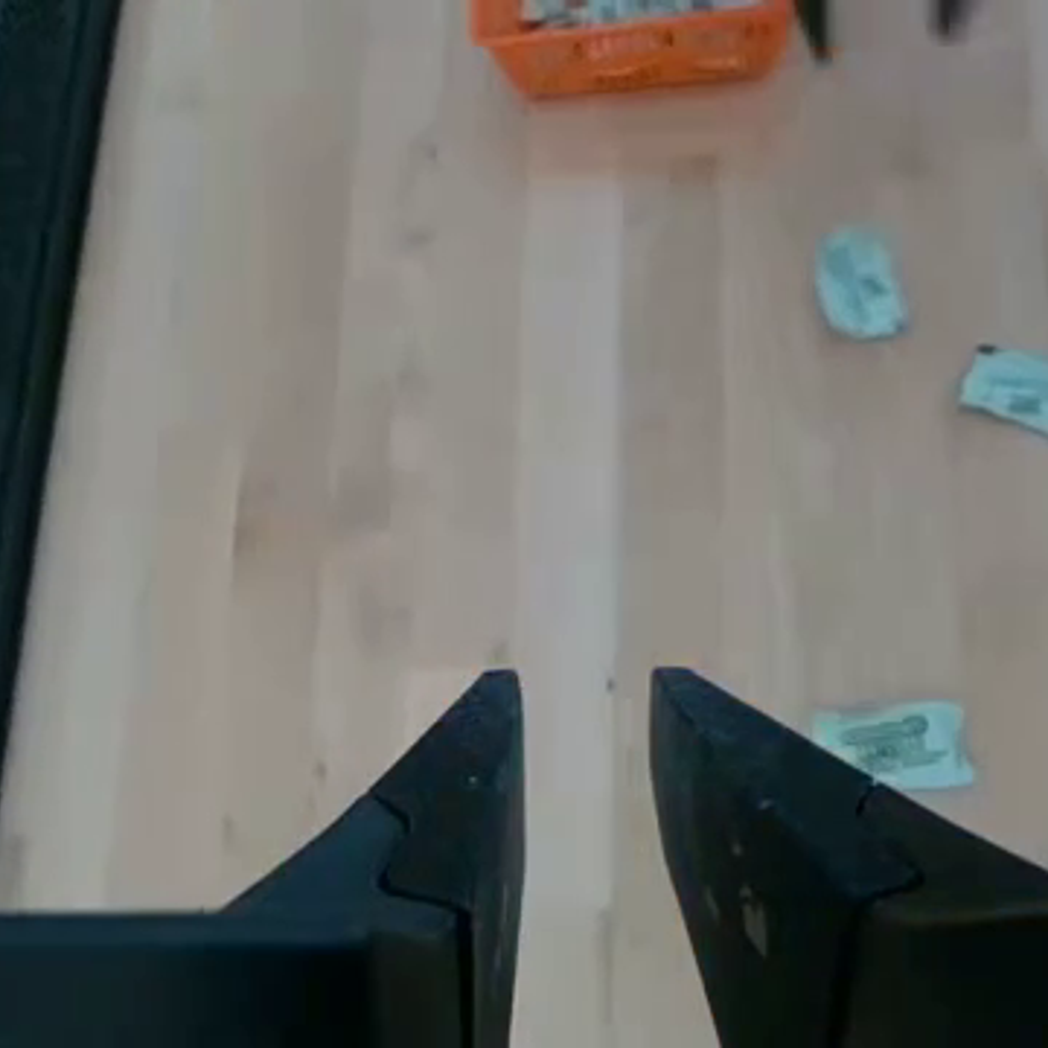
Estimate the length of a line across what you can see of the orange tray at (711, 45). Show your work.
Real span ≈ 13.7 cm
Edge pixels: (487, 49), (781, 49)
Span in pixels = 781 - 487 = 294 px
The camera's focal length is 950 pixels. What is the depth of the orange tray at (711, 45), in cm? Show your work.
Depth = focal length · real span / span in pixels = 950 · 13.7 / 294 = 44.3 cm
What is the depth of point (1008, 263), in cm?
41.5
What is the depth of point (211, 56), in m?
0.540
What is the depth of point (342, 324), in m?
0.480
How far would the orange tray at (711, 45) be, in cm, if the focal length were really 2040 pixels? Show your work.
Depth = focal length · real span / span in pixels = 2040 · 13.7 / 294 = 95.1 cm
